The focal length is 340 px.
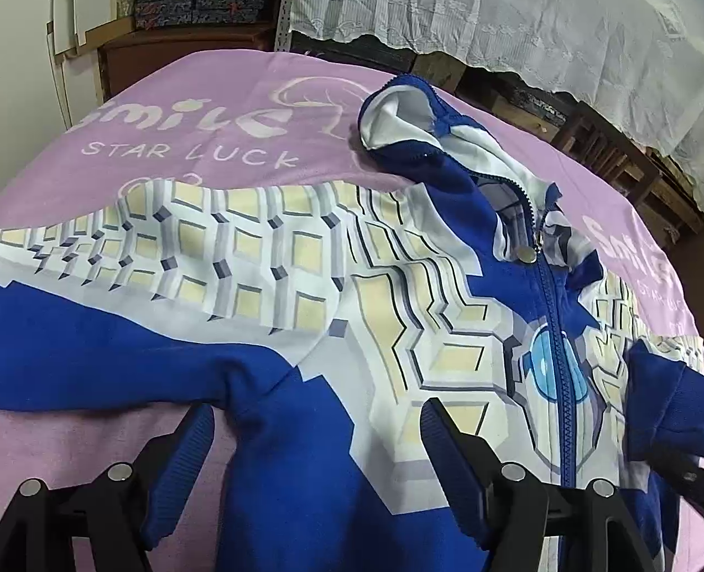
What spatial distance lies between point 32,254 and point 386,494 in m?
0.24

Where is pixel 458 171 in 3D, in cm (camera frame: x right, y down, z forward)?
(7.3, -7.8, 21.5)

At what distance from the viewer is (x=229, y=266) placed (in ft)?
0.52

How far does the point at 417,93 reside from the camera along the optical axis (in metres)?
0.26

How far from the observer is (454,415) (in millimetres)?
147

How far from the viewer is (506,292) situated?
0.20 meters

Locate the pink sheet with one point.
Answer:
(13, 465)

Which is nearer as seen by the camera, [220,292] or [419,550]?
[419,550]

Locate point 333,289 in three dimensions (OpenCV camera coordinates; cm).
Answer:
(-0.9, 0.2, 17.0)

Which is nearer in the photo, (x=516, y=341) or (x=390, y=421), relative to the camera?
(x=390, y=421)

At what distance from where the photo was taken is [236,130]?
265 mm

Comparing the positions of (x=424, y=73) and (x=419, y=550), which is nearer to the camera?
(x=419, y=550)

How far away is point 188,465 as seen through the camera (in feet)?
0.25

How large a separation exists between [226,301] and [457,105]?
46.2cm

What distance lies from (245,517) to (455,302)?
15.4cm

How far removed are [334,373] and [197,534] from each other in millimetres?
89

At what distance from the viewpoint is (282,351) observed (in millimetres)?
139

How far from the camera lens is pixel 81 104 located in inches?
31.29
